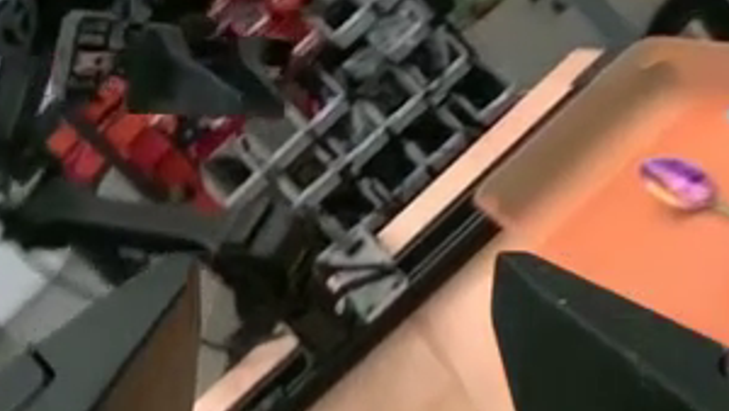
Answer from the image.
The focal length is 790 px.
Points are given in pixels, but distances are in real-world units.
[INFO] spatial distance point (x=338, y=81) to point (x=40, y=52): 1789 millimeters
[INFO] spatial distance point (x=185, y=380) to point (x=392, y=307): 615 millimeters
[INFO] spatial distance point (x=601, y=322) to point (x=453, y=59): 2331 millimeters
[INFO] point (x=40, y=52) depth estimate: 574 millimeters
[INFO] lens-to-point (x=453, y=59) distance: 2362 millimeters
